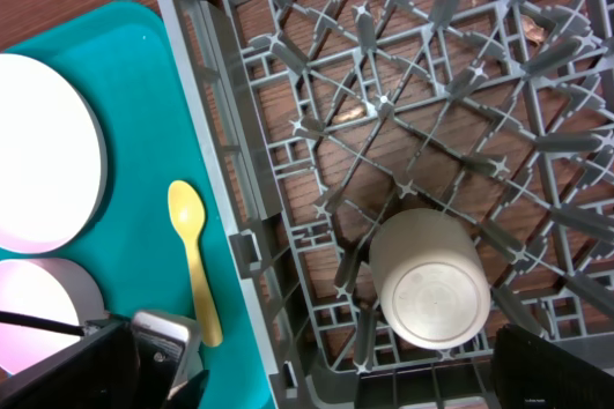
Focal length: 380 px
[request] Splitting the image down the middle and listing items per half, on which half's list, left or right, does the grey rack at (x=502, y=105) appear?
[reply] right
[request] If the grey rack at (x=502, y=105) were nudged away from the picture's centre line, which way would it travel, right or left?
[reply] right
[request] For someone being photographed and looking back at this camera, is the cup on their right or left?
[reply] left
